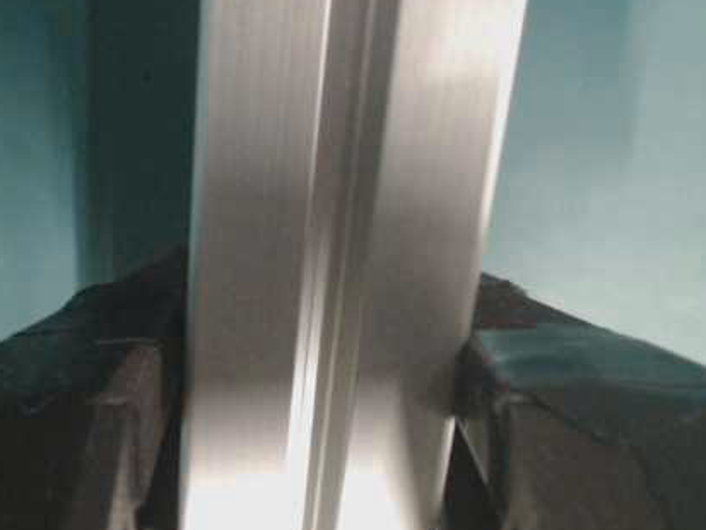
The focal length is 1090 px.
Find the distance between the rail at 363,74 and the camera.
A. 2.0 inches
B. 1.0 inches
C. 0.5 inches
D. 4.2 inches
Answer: D
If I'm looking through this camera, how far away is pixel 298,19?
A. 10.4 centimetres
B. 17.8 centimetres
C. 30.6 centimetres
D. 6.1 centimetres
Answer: A
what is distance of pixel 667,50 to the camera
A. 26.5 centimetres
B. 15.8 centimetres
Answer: B
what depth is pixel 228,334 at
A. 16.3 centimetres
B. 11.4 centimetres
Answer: B
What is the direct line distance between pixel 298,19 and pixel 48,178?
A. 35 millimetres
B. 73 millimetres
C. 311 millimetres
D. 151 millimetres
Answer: B
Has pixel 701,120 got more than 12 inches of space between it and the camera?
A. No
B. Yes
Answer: A
